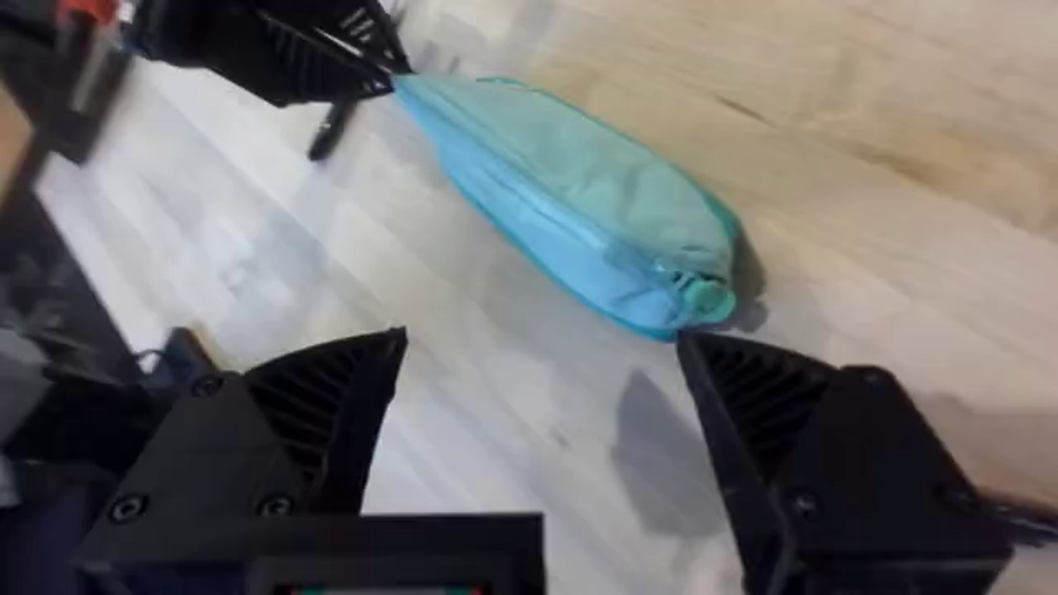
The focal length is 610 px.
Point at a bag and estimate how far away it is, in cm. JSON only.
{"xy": [597, 207], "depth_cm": 27.3}
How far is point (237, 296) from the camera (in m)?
0.540
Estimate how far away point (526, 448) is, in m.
0.366
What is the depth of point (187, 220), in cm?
60.7
